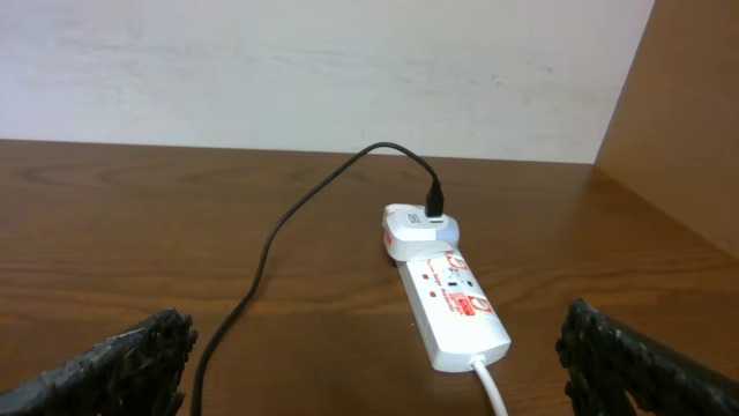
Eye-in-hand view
Distance of the socket seen at 455,306 from the lens? Answer in a sentence. In this image, the depth of the socket seen at 455,306 is roughly 30.2 centimeters.
Is the wooden side wall seen at 681,127 in excess of 100 centimeters from the lens? Nope.
From the camera's point of view, is the surface at 231,329 or the surface at 506,252 farther away? Answer in a sentence. When the surface at 506,252 and the surface at 231,329 are compared by camera distance, the farther is the surface at 506,252.
What's the range from the camera to the surface at 670,197? Answer in a sentence. From the viewpoint of this photo, the surface at 670,197 is 54.5 centimeters away.
Identify whichever of the surface at 542,166 and the surface at 408,287 lies farther from the camera. Answer in a sentence. Comparing the surface at 542,166 with the surface at 408,287, the object at greater depth is the surface at 542,166.
camera to the surface at 398,185 distance pls
Answer in a sentence. The distance from the camera to the surface at 398,185 is 54.6 centimeters.
the surface at 331,108 further than 100 centimeters from cam Nope.
